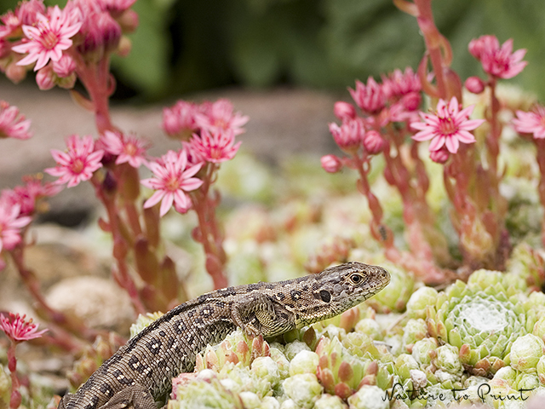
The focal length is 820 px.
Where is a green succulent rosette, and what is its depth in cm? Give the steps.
Location: (481, 319)
Edge pixels: (440, 342), (523, 294)
Size in the image = sqrt((523 - 440)**2 + (342 - 294)**2) = 96 px
Physical size ~ 1.9 cm
Depth = focal length * physical size / size in the image = 820 * 1.9 / 96 = 16.2 cm
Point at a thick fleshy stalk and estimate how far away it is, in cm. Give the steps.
Location: (209, 227)
Edge pixels: (203, 168), (217, 288)
Size in the image = sqrt((217 - 203)**2 + (288 - 168)**2) = 121 px
Physical size ~ 2.8 cm
Depth = focal length * physical size / size in the image = 820 * 2.8 / 121 = 19.0 cm
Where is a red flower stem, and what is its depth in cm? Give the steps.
Location: (118, 247)
Edge pixels: (94, 175), (139, 312)
Size in the image = sqrt((139 - 94)**2 + (312 - 175)**2) = 144 px
Physical size ~ 3.3 cm
Depth = focal length * physical size / size in the image = 820 * 3.3 / 144 = 18.8 cm
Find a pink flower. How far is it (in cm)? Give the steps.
Location: (446, 126)
Edge pixels: (412, 136), (483, 119)
Size in the image = sqrt((483 - 412)**2 + (136 - 119)**2) = 73 px
Physical size ~ 1.5 cm
Depth = focal length * physical size / size in the image = 820 * 1.5 / 73 = 16.8 cm
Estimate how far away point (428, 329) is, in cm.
16.9
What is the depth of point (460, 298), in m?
0.171
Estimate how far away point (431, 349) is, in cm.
16.3
